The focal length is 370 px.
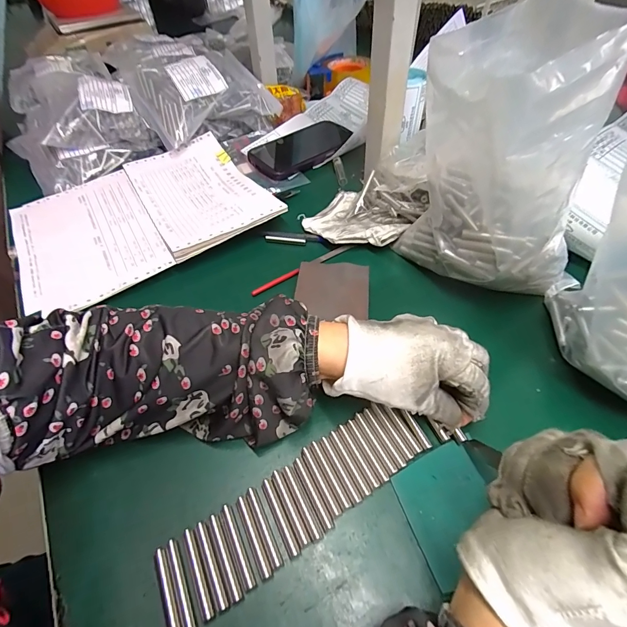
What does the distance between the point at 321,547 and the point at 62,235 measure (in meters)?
0.459

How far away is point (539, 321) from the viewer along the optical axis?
38.0 cm

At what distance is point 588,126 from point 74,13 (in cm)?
132.9

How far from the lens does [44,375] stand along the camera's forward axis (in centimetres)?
22.8

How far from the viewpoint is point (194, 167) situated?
0.530 metres

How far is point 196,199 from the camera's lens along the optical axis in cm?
48.5

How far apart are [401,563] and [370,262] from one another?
0.905 ft

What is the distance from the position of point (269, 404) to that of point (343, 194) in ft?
1.041

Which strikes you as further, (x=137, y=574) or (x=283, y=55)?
(x=283, y=55)

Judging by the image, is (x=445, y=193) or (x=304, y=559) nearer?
(x=304, y=559)

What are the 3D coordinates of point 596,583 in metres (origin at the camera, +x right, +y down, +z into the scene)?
(0.094, 0.089, 0.132)

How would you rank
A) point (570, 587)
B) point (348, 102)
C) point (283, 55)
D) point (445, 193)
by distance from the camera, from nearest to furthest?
point (570, 587)
point (445, 193)
point (348, 102)
point (283, 55)

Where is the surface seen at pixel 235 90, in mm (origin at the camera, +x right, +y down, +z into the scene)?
(-117, -335, 531)

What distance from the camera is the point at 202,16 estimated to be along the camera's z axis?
1.362 meters

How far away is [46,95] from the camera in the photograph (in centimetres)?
53.3

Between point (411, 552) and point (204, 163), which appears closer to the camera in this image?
point (411, 552)

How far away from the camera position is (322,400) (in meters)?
0.301

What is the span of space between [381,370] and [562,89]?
0.643ft

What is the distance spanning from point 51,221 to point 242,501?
44.6 cm

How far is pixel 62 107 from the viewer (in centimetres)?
50.6

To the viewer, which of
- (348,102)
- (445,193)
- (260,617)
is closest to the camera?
(260,617)

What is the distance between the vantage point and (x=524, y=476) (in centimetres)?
18.3

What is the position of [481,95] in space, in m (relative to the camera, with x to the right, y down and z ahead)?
(0.103, -0.135, 0.224)
